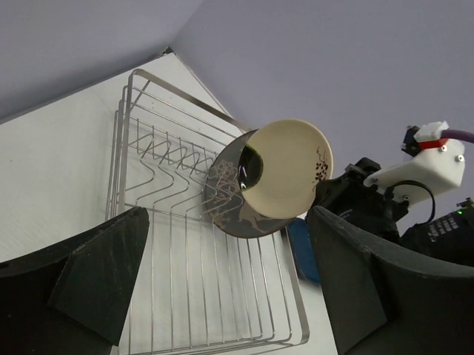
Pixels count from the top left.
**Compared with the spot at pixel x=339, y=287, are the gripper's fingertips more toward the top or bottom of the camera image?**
The gripper's fingertips are nearer the top of the camera image than the spot at pixel x=339, y=287.

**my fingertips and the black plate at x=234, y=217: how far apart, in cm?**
Roughly 36.4 centimeters.

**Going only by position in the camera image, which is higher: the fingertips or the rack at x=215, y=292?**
The fingertips are higher in the camera image.

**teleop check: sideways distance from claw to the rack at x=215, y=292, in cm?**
I'd say 3.3 centimeters to the left.

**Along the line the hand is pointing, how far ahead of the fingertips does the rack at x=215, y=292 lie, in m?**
The rack at x=215, y=292: 0.075 meters.

